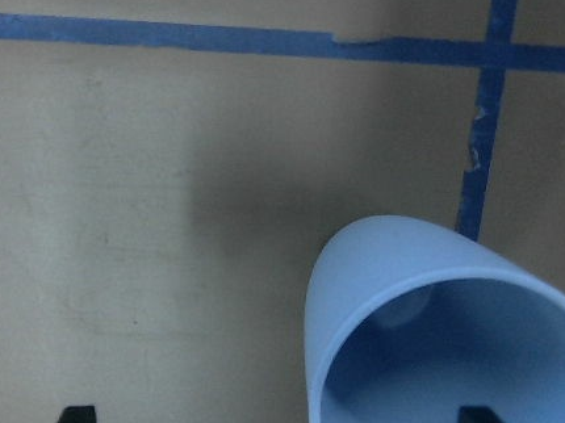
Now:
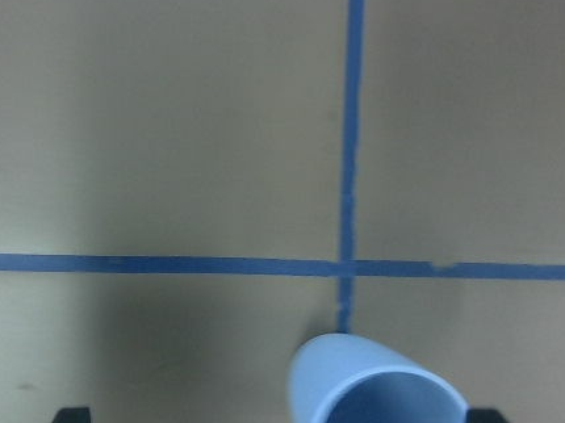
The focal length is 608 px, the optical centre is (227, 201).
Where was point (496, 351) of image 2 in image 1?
out of view
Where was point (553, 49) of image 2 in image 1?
out of view
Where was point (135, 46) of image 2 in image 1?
out of view
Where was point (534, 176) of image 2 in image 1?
out of view
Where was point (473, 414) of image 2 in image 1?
on the gripper
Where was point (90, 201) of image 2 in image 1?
out of view
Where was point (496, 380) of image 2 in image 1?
out of view
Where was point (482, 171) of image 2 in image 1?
out of view
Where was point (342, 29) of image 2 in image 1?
out of view
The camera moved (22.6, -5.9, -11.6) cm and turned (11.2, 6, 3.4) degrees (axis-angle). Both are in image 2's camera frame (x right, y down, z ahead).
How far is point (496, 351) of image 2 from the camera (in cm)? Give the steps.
In image 1: out of view, so can't triangulate
Estimated depth ≈ 39.7 cm
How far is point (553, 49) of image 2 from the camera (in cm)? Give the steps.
In image 1: out of view, so can't triangulate
Estimated depth ≈ 39.1 cm
